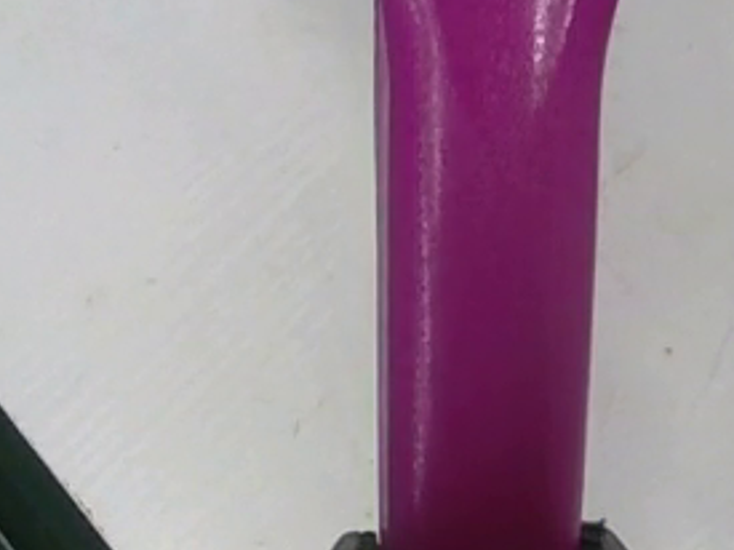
### Quick check: how far is pixel (732,201) from pixel (172,89)? [inches] Format: JSON
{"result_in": 7.2}

### From the camera's point of view, is pixel (660,513) or pixel (22,60) farther away? Format: JSON
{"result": "pixel (22,60)"}

### So how far away from us is pixel (609,297) in this picture? [inches] Format: JSON
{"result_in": 13.8}

### need distance pixel (609,297) to pixel (660,513)
[inches] Format: JSON
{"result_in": 2.7}

### I'd like the distance from the camera to pixel (556,249). [inches] Format: JSON
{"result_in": 4.4}

### Depth estimate for pixel (732,201), please. [inches] Format: JSON
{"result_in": 13.8}

### Compute the depth of pixel (172,89) in camera coordinates. [inches] Format: JSON
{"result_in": 15.5}

### Pixel (190,351) is how far from the camera? [inches] Format: JSON
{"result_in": 14.7}

